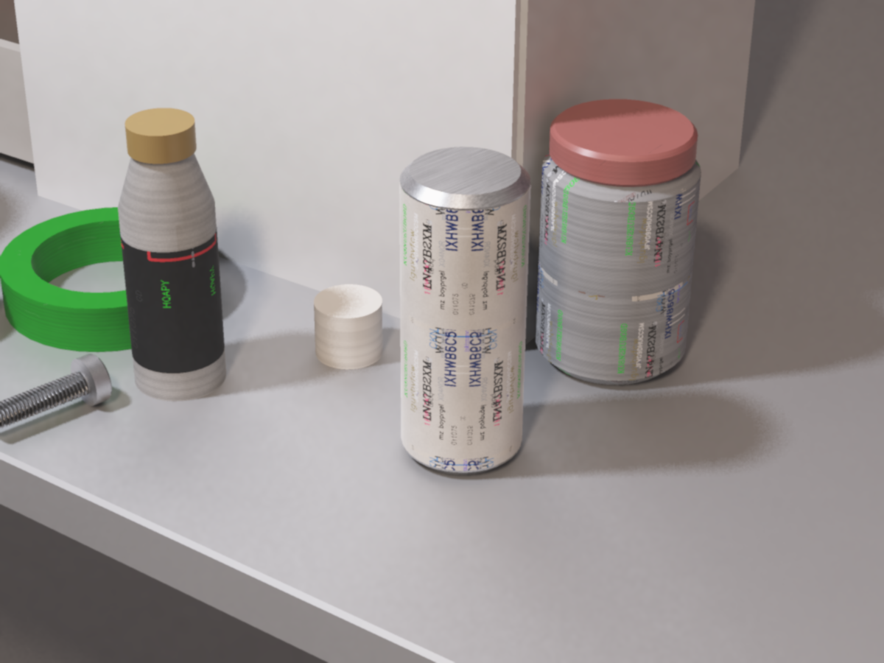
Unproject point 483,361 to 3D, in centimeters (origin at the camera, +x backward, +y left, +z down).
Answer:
(-73.5, -1.7, 1.2)

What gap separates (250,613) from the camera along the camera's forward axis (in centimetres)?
72.1

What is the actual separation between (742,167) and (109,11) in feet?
1.226

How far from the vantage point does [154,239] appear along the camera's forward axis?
774 millimetres

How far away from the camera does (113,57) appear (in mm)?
917

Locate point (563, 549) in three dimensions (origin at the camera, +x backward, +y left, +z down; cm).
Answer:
(-72.2, -4.9, 8.9)

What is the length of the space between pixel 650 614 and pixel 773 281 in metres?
0.280

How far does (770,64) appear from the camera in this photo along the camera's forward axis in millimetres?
1171

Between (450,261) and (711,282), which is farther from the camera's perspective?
(711,282)

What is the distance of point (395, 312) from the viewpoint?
0.882 metres

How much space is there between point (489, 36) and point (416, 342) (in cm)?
14.3

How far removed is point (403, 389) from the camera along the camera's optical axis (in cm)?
76.2

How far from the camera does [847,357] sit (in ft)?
2.797

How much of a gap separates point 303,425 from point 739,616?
0.220 metres

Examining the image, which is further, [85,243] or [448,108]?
[85,243]

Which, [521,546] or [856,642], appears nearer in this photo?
[856,642]

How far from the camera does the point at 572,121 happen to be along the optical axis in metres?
0.801
